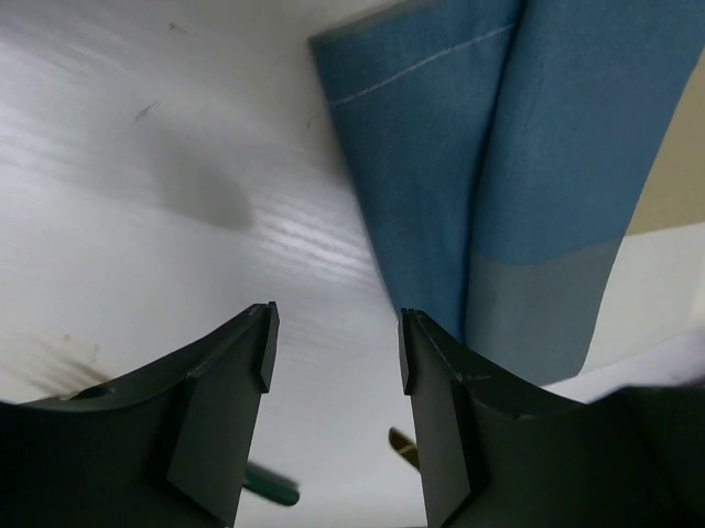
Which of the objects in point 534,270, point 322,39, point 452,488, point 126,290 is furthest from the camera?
point 534,270

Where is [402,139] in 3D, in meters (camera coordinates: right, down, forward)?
(0.018, -0.047, 0.156)

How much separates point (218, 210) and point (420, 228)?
0.08 meters

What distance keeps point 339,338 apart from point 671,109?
6.70 inches

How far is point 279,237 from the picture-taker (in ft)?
0.55

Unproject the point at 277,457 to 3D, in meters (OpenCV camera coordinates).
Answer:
(-0.046, 0.116, 0.264)

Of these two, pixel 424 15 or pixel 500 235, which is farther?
pixel 500 235

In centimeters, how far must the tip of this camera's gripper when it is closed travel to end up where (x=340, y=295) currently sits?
4.6

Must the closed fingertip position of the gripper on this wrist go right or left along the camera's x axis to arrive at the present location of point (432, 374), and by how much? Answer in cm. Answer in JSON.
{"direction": "right", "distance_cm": 2.4}

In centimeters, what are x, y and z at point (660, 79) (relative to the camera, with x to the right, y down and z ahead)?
(11.4, -7.0, 15.9)

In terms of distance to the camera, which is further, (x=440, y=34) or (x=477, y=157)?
(x=477, y=157)

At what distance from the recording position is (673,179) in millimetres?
209

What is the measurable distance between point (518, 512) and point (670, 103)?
0.589 ft

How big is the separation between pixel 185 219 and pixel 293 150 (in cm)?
4.5

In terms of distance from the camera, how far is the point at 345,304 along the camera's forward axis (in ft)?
0.66

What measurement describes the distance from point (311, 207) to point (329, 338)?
75mm

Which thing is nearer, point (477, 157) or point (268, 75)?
point (268, 75)

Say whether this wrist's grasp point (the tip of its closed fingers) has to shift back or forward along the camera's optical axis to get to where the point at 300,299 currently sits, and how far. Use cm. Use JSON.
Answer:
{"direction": "forward", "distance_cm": 4.1}

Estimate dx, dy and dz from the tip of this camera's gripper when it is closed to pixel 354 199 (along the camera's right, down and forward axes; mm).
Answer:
(7, -43, 17)

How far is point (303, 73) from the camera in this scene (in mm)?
133

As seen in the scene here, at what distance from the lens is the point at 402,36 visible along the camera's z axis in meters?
0.13

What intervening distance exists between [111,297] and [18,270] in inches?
1.19

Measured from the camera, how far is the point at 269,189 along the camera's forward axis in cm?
15.4

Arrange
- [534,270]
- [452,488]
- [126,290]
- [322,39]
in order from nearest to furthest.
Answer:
[452,488], [322,39], [126,290], [534,270]

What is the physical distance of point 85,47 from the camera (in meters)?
0.11

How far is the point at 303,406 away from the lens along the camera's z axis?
240 mm

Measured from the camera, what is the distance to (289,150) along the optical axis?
0.483 feet
